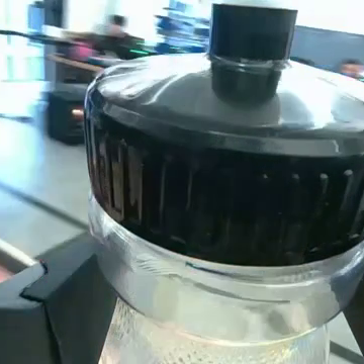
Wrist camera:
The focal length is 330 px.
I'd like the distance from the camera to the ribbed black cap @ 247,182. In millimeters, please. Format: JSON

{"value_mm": 56}

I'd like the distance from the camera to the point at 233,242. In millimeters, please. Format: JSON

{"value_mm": 61}

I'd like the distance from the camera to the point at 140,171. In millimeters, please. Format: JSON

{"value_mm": 61}

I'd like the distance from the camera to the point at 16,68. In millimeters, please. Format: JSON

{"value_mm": 4464}

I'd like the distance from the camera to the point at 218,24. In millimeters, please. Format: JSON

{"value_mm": 67}

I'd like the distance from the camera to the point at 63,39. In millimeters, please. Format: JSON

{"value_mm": 3672}

